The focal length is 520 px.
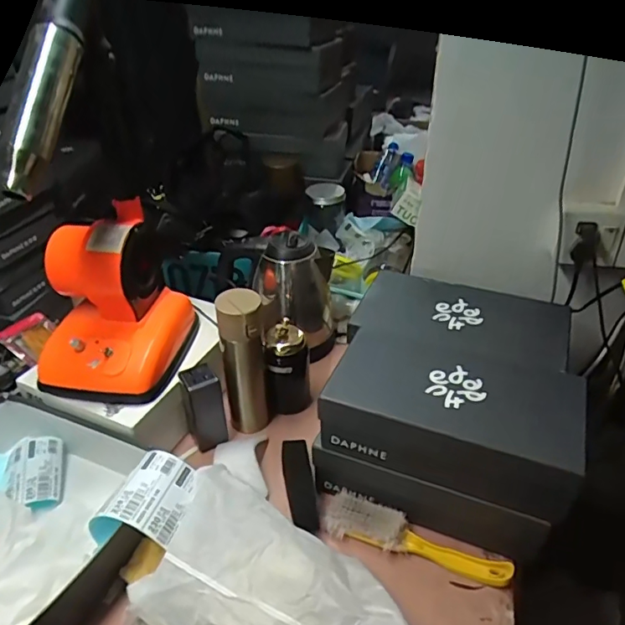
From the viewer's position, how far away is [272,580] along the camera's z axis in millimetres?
555

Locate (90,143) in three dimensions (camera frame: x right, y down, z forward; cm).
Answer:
(-50.3, -38.3, 117.6)

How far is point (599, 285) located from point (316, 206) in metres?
0.595

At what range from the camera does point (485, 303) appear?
77.3 centimetres

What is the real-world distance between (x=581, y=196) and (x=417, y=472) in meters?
0.457

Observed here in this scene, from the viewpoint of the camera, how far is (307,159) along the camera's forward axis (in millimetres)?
1178

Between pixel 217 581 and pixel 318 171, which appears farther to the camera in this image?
pixel 318 171

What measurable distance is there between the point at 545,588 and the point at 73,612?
1.086m

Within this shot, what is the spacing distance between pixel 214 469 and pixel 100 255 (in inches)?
12.72

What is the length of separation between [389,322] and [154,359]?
1.121 feet

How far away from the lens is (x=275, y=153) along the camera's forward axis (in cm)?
113.1

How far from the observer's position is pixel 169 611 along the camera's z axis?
1.791 feet

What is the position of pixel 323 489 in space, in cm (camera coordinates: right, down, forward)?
(1.6, 24.9, 72.9)

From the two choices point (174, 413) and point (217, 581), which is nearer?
point (217, 581)

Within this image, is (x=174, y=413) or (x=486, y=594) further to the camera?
(x=174, y=413)

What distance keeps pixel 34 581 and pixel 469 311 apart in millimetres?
645

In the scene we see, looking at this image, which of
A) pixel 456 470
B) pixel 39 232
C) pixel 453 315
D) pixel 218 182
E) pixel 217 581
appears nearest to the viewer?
pixel 217 581

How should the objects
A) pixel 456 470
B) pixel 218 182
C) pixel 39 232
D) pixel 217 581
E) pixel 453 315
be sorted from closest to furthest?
1. pixel 217 581
2. pixel 456 470
3. pixel 453 315
4. pixel 39 232
5. pixel 218 182

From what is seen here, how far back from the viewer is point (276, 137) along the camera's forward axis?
1160 millimetres

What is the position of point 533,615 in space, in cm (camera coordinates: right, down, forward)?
(52.9, 72.6, 124.1)

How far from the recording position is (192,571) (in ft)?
1.805

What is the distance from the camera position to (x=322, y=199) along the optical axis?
1119 mm

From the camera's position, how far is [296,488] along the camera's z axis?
2.473 ft
